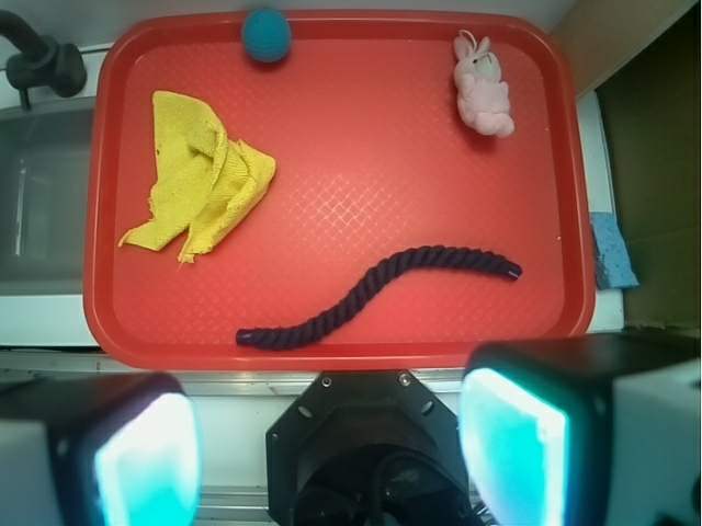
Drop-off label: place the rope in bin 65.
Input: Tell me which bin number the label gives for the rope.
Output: The label says the rope goes in bin 65.
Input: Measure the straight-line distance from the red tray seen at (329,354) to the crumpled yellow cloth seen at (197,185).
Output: 16.6 centimetres
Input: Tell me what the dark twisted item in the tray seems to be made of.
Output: Twisted rope or cord
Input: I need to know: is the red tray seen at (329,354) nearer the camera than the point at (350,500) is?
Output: no
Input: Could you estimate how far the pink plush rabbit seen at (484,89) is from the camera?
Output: 27.2 centimetres
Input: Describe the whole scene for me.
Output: A red tray holds a yellow cloth, a teal ball, a pink plush rabbit and a dark twisted rope. A sink with a dark faucet is on the left, and a blue sponge-like block sits just past the tray's right edge. The gripper's two glowing, cyan-lit fingers reach in from the bottom of the view.
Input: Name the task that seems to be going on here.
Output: Picking up objects from a tray
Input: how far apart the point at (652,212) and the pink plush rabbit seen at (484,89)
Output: 17.1 centimetres
